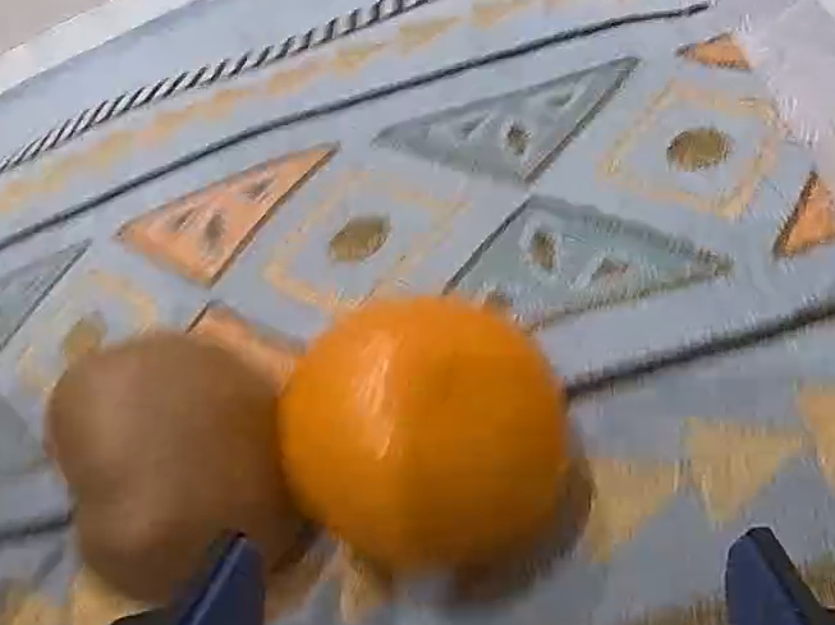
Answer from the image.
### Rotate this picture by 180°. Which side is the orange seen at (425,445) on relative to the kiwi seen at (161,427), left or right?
Left

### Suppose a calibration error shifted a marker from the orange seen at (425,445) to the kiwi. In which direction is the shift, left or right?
Left

